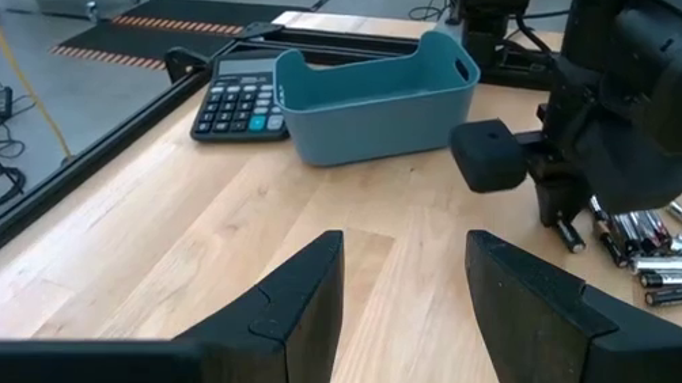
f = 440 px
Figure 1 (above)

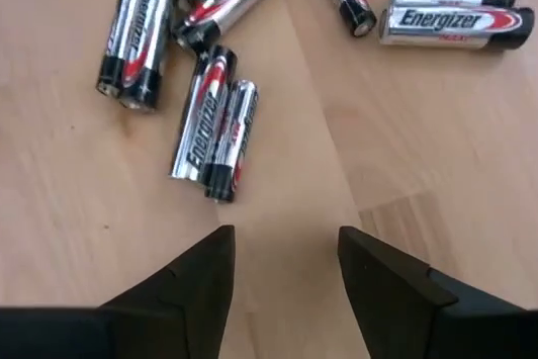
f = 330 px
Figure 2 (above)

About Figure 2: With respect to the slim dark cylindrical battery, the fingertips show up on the right side of the frame.
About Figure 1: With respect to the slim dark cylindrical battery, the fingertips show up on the left side of the frame.
